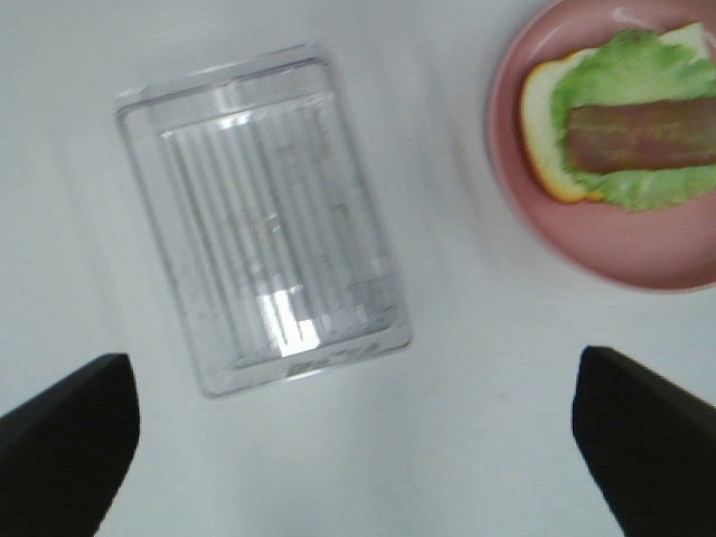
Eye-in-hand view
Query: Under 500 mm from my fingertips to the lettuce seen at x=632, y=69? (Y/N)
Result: Y
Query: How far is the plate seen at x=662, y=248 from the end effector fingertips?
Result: about 333 mm
